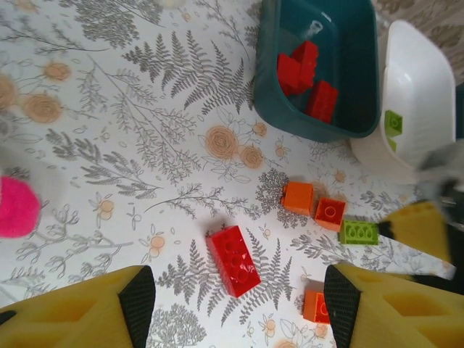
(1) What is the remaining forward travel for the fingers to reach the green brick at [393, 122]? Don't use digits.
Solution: thirty-six centimetres
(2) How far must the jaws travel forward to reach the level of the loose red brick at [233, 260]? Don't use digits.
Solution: fifteen centimetres
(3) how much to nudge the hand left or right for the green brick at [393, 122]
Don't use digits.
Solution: right twenty-four centimetres
